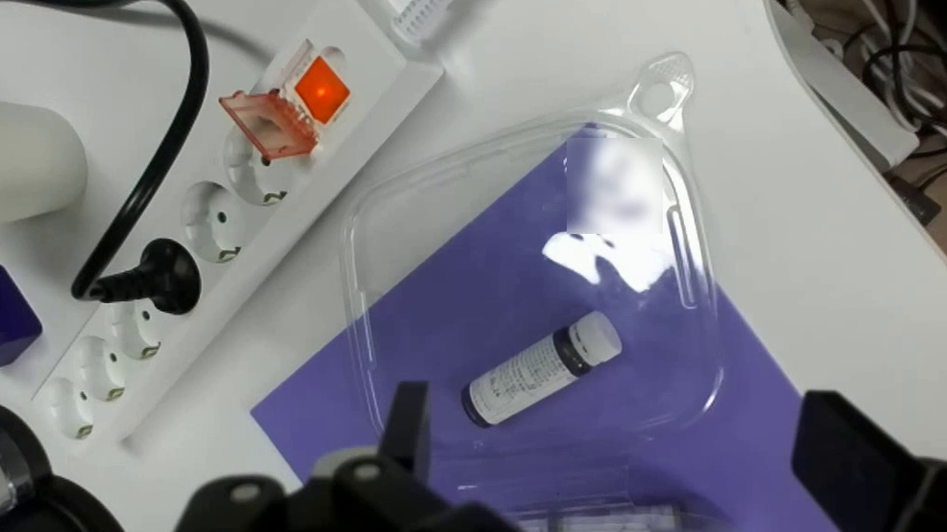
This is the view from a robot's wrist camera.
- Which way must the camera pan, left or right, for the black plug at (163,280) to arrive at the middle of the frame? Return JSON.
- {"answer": "left"}
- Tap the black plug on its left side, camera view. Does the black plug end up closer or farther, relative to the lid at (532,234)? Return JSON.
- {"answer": "closer"}
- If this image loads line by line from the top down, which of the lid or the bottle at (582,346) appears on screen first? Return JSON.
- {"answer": "the lid"}
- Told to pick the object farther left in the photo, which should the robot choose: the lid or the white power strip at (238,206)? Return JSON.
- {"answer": "the white power strip"}
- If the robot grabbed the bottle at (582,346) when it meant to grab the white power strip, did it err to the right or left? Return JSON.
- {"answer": "right"}
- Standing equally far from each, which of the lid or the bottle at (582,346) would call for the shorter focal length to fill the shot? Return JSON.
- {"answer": "the lid"}
